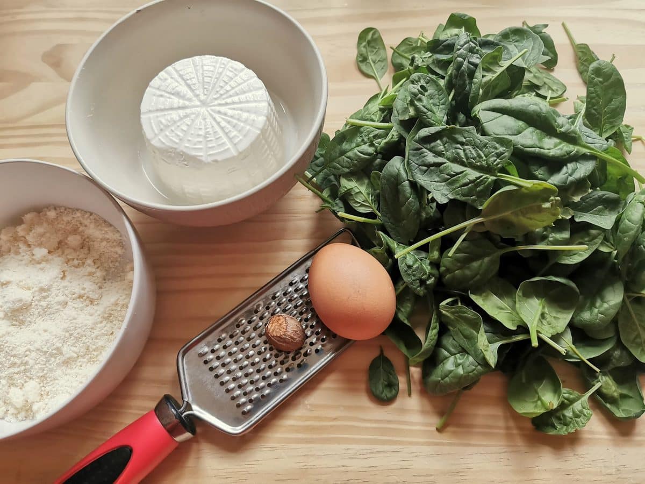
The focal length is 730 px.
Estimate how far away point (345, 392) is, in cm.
42.6
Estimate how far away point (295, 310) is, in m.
0.429
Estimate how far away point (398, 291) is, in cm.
41.7
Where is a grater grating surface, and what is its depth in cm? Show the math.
Pixel: (248, 358)
Endpoints: (196, 416), (357, 244)
Span in pixels = √((357 − 196)² + (416 − 244)²) = 236 px
Actual span ≈ 13.6 cm
Depth = focal length × actual span ÷ span in pixels = 730 × 13.6 ÷ 236 = 42.1 cm
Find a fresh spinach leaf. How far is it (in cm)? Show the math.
Pixel: (457, 162)
Endpoints: (408, 158), (501, 166)
Span in pixels = √((501 − 408)² + (166 − 158)²) = 93 px
Actual span ≈ 4.9 cm
Depth = focal length × actual span ÷ span in pixels = 730 × 4.9 ÷ 93 = 38.5 cm
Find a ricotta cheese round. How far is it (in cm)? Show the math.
Pixel: (209, 129)
Endpoints: (180, 61), (238, 193)
Span in pixels = √((238 − 180)² + (193 − 61)²) = 144 px
Actual span ≈ 8.3 cm
Depth = focal length × actual span ÷ span in pixels = 730 × 8.3 ÷ 144 = 42.1 cm
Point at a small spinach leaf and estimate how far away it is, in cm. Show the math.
Pixel: (399, 201)
Endpoints: (393, 158), (404, 242)
Span in pixels = √((404 − 393)² + (242 − 158)²) = 85 px
Actual span ≈ 4.7 cm
Depth = focal length × actual span ÷ span in pixels = 730 × 4.7 ÷ 85 = 40.4 cm
